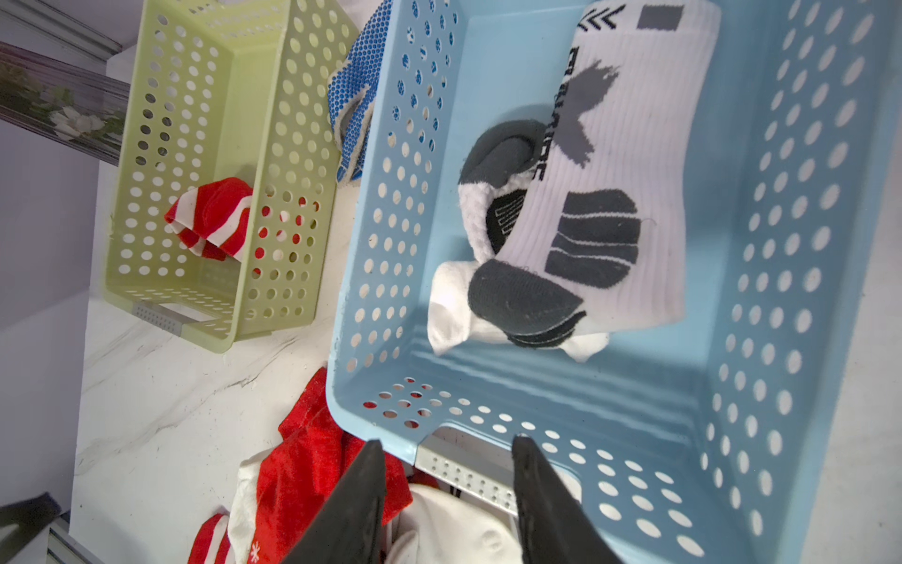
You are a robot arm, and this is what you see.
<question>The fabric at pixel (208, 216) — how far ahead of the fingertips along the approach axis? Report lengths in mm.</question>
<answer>about 237mm</answer>
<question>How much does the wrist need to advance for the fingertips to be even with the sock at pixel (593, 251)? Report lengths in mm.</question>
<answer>about 85mm</answer>
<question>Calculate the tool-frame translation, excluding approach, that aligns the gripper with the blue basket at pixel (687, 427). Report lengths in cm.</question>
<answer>right: 14.2cm and down: 7.1cm</answer>
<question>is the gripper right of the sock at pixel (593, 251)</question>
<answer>no</answer>
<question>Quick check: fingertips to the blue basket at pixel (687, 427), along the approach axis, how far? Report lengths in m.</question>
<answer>about 0.068m</answer>
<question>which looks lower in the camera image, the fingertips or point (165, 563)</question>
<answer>point (165, 563)</answer>
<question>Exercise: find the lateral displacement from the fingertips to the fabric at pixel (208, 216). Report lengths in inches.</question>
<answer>left: 9.3in</answer>
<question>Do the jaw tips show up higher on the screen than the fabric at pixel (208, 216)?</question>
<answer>no</answer>
